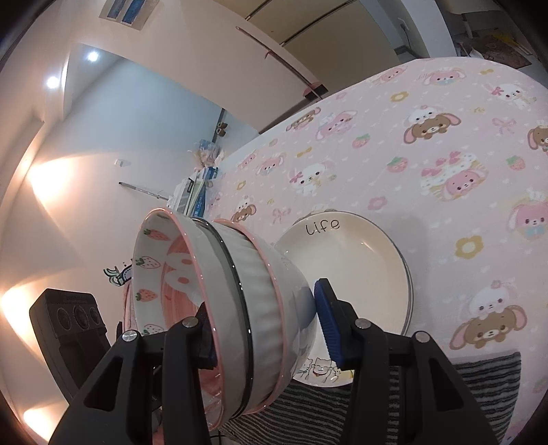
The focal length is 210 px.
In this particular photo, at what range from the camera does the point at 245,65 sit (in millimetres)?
1255

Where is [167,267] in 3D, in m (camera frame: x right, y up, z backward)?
(-0.076, -0.028, -0.138)

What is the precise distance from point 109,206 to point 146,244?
2.37 metres

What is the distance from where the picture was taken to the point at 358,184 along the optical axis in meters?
0.28

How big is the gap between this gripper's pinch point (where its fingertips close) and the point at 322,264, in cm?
15.6

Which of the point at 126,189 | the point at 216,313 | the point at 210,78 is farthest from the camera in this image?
the point at 126,189

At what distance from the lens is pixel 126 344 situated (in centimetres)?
5.7

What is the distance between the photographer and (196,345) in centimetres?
6.7

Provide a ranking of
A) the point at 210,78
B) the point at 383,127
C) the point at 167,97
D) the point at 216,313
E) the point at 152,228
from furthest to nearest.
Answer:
the point at 167,97 → the point at 210,78 → the point at 383,127 → the point at 152,228 → the point at 216,313

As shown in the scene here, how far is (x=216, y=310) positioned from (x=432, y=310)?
0.21 meters

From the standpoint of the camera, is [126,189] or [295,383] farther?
[126,189]

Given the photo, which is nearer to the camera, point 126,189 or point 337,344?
point 337,344

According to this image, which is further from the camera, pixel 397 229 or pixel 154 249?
pixel 397 229

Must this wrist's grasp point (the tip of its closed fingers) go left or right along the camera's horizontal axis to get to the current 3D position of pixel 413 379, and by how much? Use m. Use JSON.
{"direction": "right", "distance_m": 0.047}

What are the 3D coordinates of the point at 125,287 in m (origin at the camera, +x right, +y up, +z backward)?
(-0.474, -0.188, -0.537)

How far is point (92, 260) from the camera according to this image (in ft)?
5.07

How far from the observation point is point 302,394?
0.20 meters

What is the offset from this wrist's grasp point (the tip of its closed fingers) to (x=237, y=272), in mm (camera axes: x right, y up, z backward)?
(-14, 20, 55)

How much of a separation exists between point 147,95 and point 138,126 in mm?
614

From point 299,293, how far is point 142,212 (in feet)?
8.06

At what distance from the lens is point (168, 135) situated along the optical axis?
241.9 centimetres

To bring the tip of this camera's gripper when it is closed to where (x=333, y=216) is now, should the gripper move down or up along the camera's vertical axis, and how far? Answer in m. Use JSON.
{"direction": "up", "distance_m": 0.051}

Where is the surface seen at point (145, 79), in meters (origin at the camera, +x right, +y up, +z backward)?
(-1.945, 2.285, -2.160)

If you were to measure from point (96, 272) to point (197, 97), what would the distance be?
9.688 feet

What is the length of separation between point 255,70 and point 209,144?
5.554 feet

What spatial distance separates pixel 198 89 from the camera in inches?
57.46

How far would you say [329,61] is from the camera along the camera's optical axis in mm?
852
